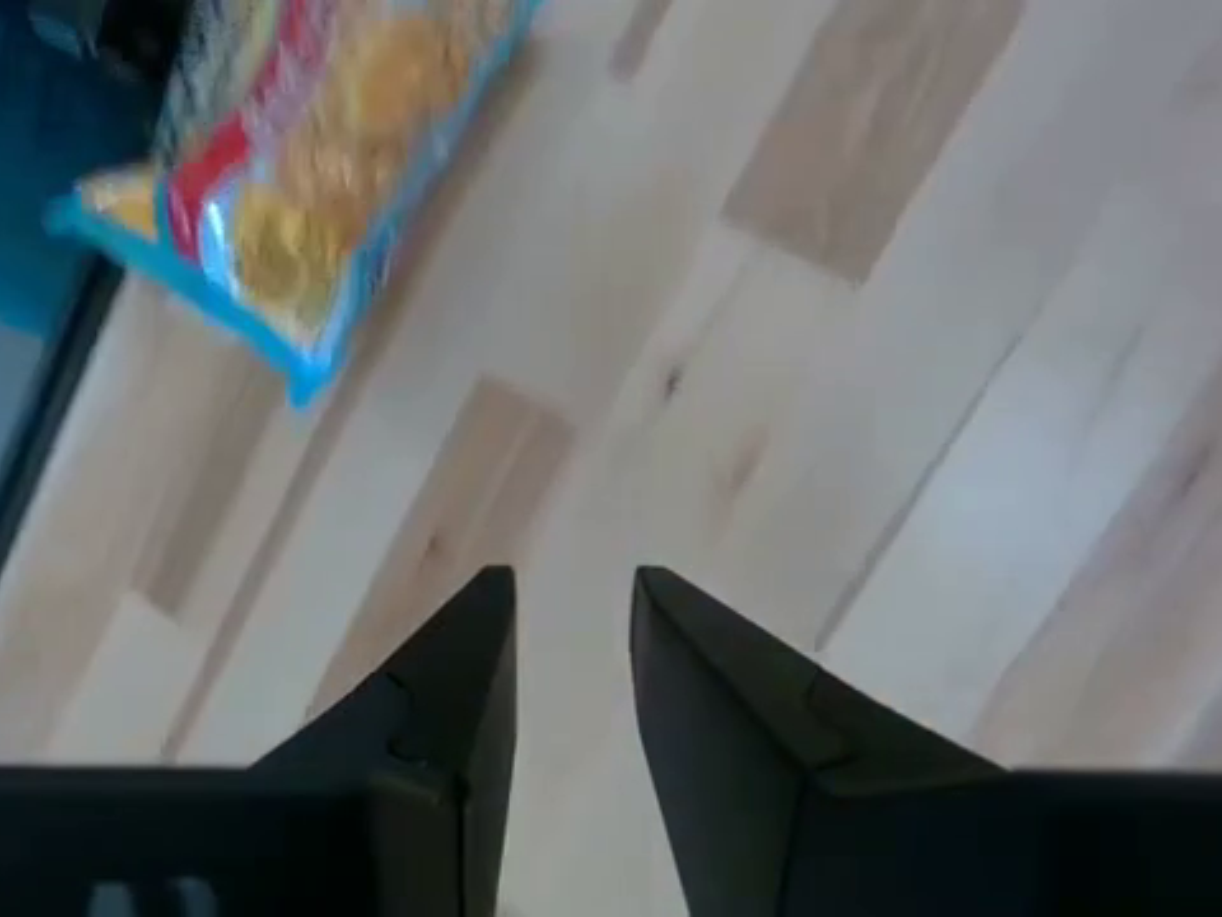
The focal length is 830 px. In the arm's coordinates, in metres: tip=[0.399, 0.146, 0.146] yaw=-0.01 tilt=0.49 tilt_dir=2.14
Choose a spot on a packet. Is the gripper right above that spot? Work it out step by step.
Packet: pixel (271, 207)
Where the gripper would land: (669, 543)
Offset right in the image ≈ -0.104 m
Offset up in the image ≈ 0.095 m
Image right, in the arm's axes = (cos(yaw), sin(yaw)) = (cos(-0.01), sin(-0.01)) = (1.000, -0.010)
Image up, in the arm's axes = (-sin(yaw), cos(yaw)) = (0.010, 1.000)
Move = offset right · image right + offset up · image up = -0.104 · (1.000, -0.010) + 0.095 · (0.010, 1.000) = (-0.103, 0.096) m
New position = tip + move = (0.399, 0.146) + (-0.103, 0.096) = (0.296, 0.242) m
Distance to move = √((-0.103)² + 0.096²) = 0.141 m
Lined up (within 0.02 m)? 0.141 ≥ 0.02, so no
